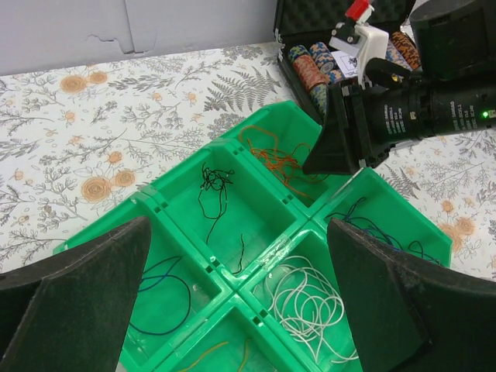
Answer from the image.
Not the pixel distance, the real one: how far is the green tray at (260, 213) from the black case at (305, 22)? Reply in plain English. approx 377 millimetres
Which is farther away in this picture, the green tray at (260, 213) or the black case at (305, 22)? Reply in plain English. The black case, by depth.
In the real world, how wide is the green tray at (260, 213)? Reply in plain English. Roughly 116 millimetres.
